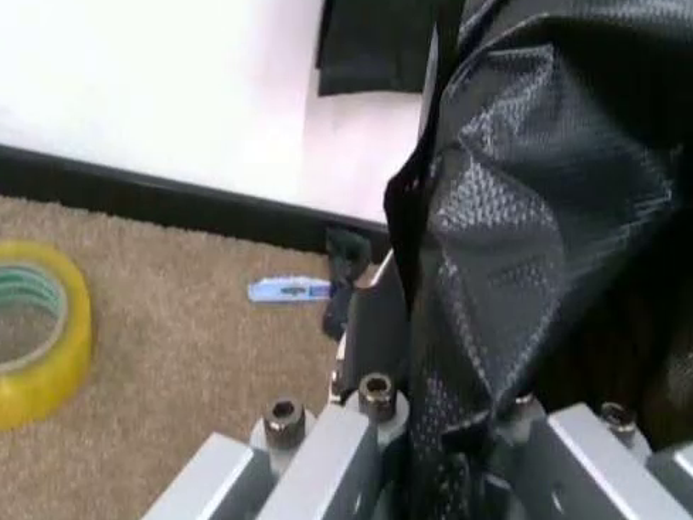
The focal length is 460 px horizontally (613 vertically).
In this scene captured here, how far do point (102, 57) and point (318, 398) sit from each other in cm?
32.5

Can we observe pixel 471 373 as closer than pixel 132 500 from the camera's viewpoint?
Yes

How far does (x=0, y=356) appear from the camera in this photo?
0.427 meters

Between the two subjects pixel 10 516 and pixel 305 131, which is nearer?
pixel 10 516

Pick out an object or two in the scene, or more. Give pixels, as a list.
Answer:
- garbage bag (593,193)

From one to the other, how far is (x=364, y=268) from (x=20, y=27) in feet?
1.286

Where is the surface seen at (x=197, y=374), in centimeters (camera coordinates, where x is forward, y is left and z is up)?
(48.1, 15.1, -8.9)

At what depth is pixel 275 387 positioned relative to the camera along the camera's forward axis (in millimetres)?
501

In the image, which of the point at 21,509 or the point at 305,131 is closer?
the point at 21,509

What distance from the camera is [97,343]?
0.464 meters

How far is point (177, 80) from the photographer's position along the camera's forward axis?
45.5 cm

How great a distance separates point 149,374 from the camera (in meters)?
0.466

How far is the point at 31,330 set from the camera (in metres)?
0.444

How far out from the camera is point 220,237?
572 mm

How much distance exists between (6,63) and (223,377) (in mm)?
287

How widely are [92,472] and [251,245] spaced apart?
252mm

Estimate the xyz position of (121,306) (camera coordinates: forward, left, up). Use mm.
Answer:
(490, 231, -37)

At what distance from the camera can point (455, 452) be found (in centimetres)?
8.6
